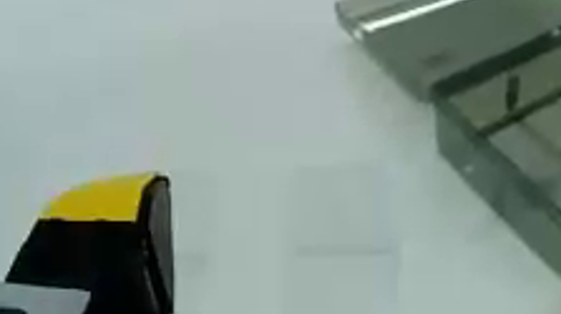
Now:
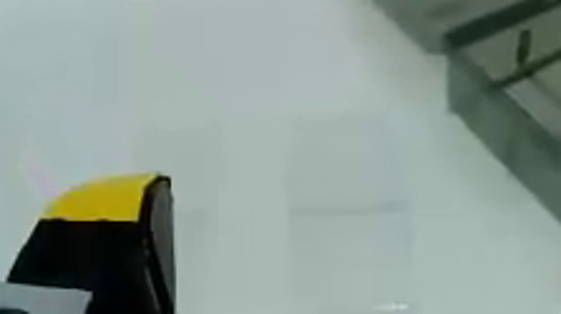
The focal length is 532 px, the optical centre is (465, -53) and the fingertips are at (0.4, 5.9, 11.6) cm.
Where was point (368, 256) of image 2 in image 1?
[359, 295]
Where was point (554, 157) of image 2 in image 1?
[536, 203]
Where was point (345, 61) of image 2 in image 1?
[339, 110]
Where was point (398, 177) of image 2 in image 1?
[389, 221]
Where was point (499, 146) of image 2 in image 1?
[487, 191]
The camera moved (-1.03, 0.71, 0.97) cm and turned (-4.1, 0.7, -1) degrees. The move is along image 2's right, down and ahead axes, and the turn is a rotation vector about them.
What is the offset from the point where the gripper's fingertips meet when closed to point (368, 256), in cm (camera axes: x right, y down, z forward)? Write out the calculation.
In image 1: (359, 295)
Lens distortion: too large to triangulate
Depth by eye ≈ 18.7 cm
Right of the camera ≈ -4.0 cm
Down from the camera ≈ 12.6 cm
Offset = (right, down, depth) - fingertips = (-4.0, 12.6, 18.7) - (0.4, 5.9, 11.6) = (-4.4, 6.7, 7.1) cm
Between the fingers? no
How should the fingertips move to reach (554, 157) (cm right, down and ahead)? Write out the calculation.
In image 1: (536, 203)
Lens distortion: noticeable, but triangulation still works here
Without the rotation = (536, 203) rotated by (4.1, -0.7, 1) degrees = (523, 158)
Shift in x = 523 - 554 = -31 px
Pixels from centre = 523 - 465 = 58 px
Depth = (focal length × move right - pixels from centre × move ahead) / shift = (532 × (-1.03) - 58 × 0.97) / (-31) = (-547.96 - 56.26) / (-31) = -604.22 / (-31) = 19.5 cm
Right of the camera ≈ 3.5 cm
Down from the camera ≈ 8.2 cm
Offset = (right, down, depth) - fingertips = (3.5, 8.2, 19.5) - (0.4, 5.9, 11.6) = (3.1, 2.3, 7.9) cm
Between the fingers? no
